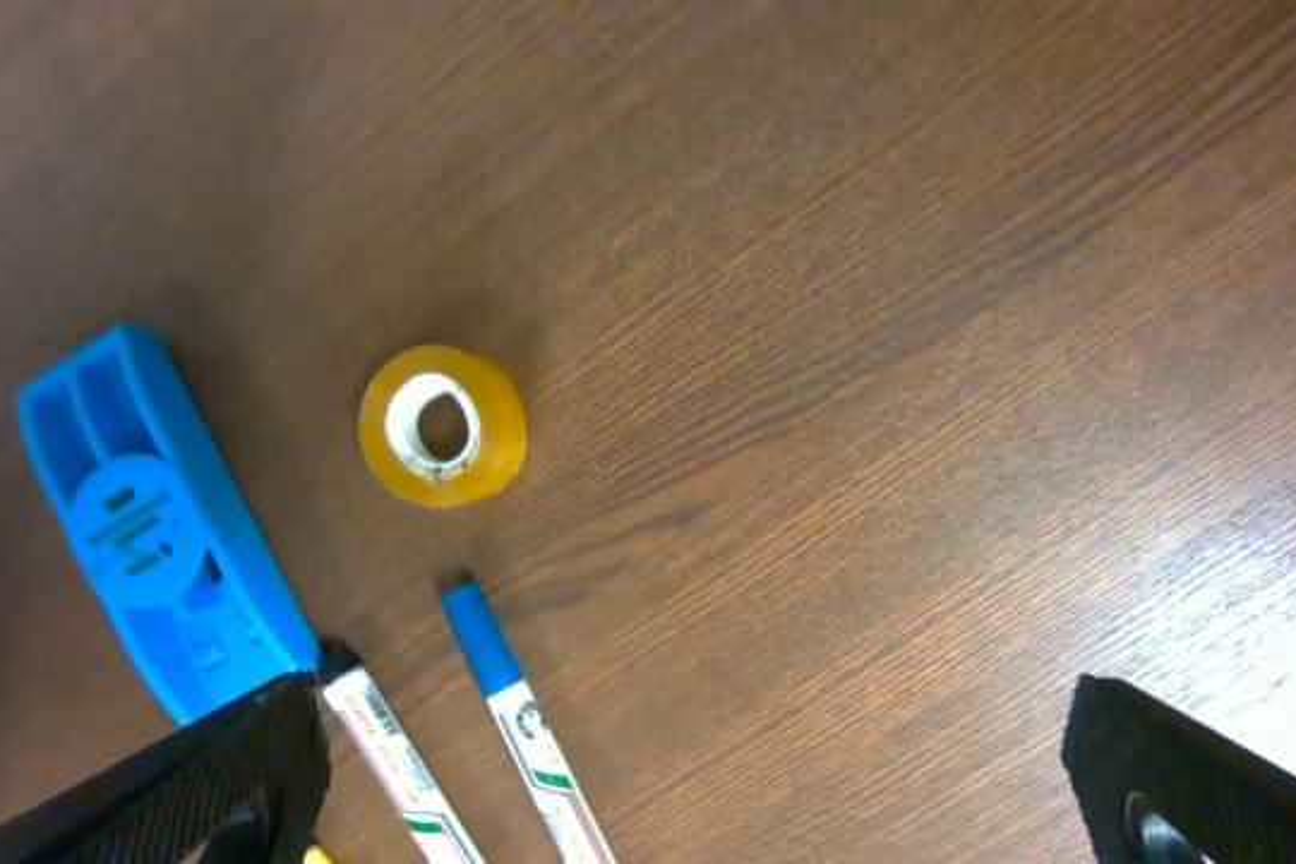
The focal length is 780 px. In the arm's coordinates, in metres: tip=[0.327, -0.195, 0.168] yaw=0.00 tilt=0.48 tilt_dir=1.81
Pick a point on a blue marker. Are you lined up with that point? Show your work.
Blue marker: at (488, 656)
Where the gripper would land: (767, 550)
Error right in the picture ≈ -0.095 m
Error up in the picture ≈ -0.038 m
Picture right, in the arm's axes = (cos(yaw), sin(yaw)) = (cos(0.00), sin(0.00)) = (1.000, 0.000)
Picture up, in the arm's axes = (-sin(yaw), cos(yaw)) = (0.000, 1.000)
Move = error right × picture right + error up × picture up = -0.095 × (1.000, 0.000) + (-0.038) × (0.000, 1.000) = (-0.095, -0.038) m
Target = tip + move = (0.327, -0.195) + (-0.095, -0.038) = (0.232, -0.233) m
Distance to move = √((-0.095)² + (-0.038)²) = 0.102 m
Lined up (within 0.02 m)? 0.102 ≥ 0.02, so no
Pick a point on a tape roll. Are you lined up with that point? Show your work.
Tape roll: at (430, 373)
Where the gripper would land: (767, 550)
Error right in the picture ≈ -0.115 m
Error up in the picture ≈ 0.060 m
Picture right, in the arm's axes = (cos(yaw), sin(yaw)) = (cos(0.00), sin(0.00)) = (1.000, 0.000)
Picture up, in the arm's axes = (-sin(yaw), cos(yaw)) = (0.000, 1.000)
Move = error right × picture right + error up × picture up = -0.115 × (1.000, 0.000) + 0.060 × (0.000, 1.000) = (-0.115, 0.060) m
Target = tip + move = (0.327, -0.195) + (-0.115, 0.060) = (0.212, -0.135) m
Distance to move = √((-0.115)² + 0.060²) = 0.130 m
Lined up (within 0.02 m)? 0.130 ≥ 0.02, so no
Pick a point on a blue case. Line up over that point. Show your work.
Blue case: at (169, 543)
Where the gripper would land: (767, 550)
Error right in the picture ≈ -0.207 m
Error up in the picture ≈ 0.000 m
Picture right, in the arm's axes = (cos(yaw), sin(yaw)) = (cos(0.00), sin(0.00)) = (1.000, 0.000)
Picture up, in the arm's axes = (-sin(yaw), cos(yaw)) = (0.000, 1.000)
Move = error right × picture right + error up × picture up = -0.207 × (1.000, 0.000) + 0.000 × (0.000, 1.000) = (-0.207, 0.000) m
Target = tip + move = (0.327, -0.195) + (-0.207, 0.000) = (0.120, -0.195) m
Distance to move = √((-0.207)² + 0.000²) = 0.207 m
Lined up before moving (within 0.02 m)? 0.207 ≥ 0.02, so no
